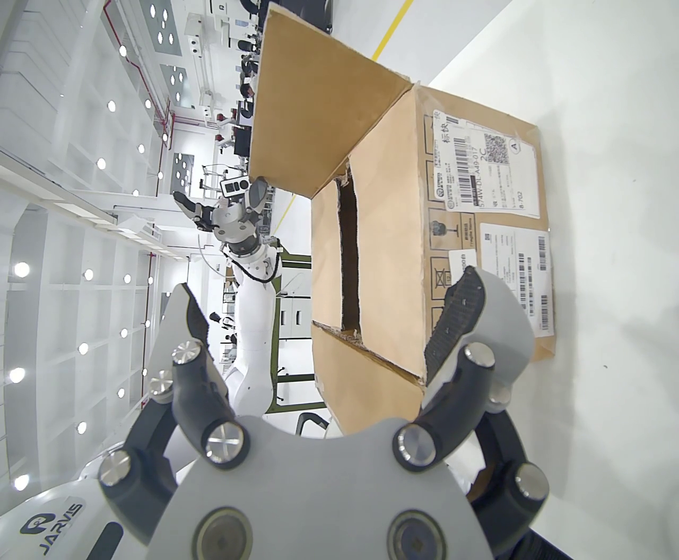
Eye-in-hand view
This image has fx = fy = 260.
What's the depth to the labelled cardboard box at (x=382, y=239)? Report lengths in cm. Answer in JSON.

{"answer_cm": 24}

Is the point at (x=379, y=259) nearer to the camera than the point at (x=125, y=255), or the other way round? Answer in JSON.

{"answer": "point at (x=379, y=259)"}

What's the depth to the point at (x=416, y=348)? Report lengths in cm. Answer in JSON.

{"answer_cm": 19}

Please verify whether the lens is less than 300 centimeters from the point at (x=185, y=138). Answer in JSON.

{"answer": false}

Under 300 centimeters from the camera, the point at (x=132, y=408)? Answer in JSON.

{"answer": false}

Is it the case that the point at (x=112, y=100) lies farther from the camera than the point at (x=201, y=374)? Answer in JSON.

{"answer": true}

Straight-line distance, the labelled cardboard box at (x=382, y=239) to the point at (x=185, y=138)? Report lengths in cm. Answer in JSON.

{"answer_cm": 737}

